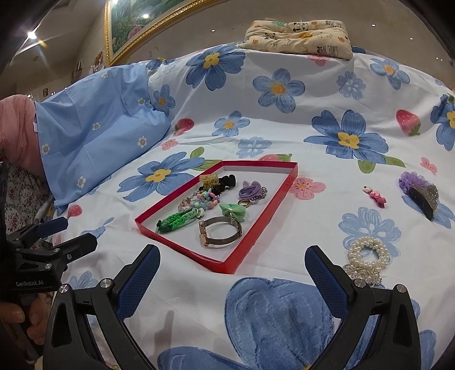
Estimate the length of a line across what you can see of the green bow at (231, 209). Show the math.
Physical size ≈ 4.5 cm
Edge pixels: (219, 204), (245, 216)
Apparent size = sqrt((245 - 219)^2 + (216 - 204)^2) = 29 px
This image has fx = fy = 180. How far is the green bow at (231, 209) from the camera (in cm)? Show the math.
Distance = focal length * physical size / apparent size = 180 * 4.5 / 29 = 27.9 cm
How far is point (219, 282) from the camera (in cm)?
15.1
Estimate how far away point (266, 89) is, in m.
0.528
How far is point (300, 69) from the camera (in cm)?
45.8
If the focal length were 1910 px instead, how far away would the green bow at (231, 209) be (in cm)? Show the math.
Distance = focal length * physical size / apparent size = 1910 * 4.5 / 29 = 296.4 cm
